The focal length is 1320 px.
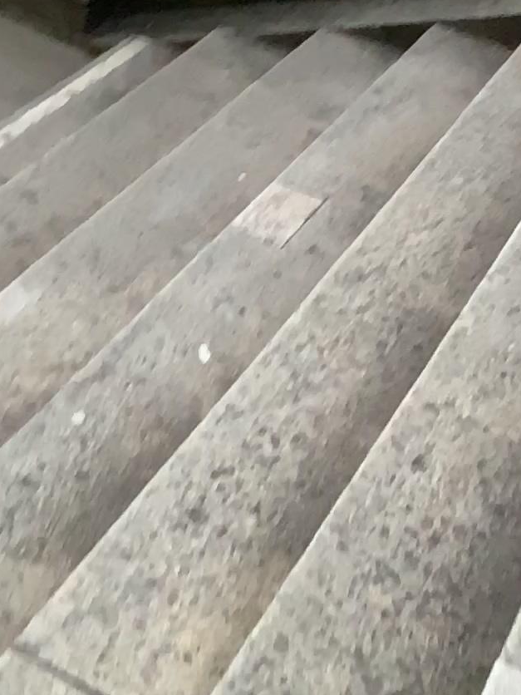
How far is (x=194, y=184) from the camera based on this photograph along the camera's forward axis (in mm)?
3338

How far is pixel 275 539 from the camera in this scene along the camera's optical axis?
7.07ft

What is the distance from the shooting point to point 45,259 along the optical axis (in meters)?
3.11

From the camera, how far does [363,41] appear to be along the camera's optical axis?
4000 mm

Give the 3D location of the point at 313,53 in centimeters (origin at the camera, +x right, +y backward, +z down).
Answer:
(16, -397, -90)

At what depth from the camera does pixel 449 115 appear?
10.9 feet

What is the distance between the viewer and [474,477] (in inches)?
82.5

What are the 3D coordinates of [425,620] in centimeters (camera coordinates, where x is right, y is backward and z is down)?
(23, -187, 37)

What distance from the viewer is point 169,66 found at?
13.5 ft

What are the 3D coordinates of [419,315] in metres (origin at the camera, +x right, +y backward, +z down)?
(0.31, -2.59, -0.06)

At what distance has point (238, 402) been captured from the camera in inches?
92.7

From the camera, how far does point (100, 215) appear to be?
3.27 meters
